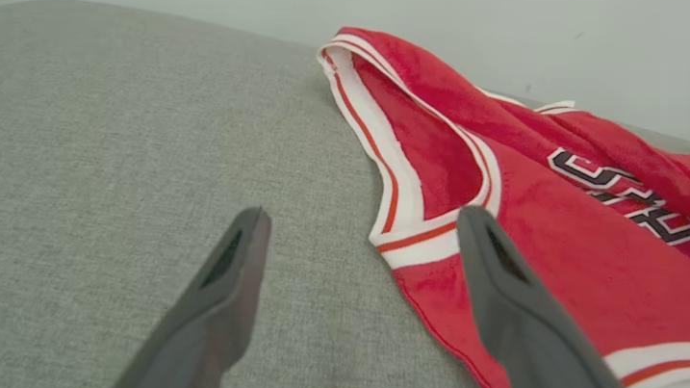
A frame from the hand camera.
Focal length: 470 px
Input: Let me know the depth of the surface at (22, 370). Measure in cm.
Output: It's 14.3 cm away.
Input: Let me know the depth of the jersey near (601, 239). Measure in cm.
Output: It's 21.3 cm away.
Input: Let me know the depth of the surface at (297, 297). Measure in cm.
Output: It's 17.8 cm away.
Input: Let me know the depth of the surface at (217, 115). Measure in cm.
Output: It's 25.9 cm away.
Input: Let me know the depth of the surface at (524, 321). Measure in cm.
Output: It's 7.4 cm away.
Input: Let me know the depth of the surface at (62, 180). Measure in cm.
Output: It's 20.3 cm away.
